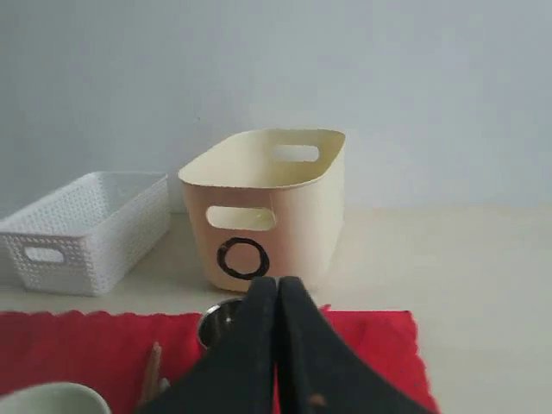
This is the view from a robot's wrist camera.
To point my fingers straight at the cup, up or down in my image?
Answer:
down
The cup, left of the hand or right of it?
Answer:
left
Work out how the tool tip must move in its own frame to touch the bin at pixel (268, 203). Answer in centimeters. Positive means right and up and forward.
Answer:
-0.4, -9.5, 31.0
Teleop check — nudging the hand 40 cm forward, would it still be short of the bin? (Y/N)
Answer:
N
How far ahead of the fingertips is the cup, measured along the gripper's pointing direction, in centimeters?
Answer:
19.3
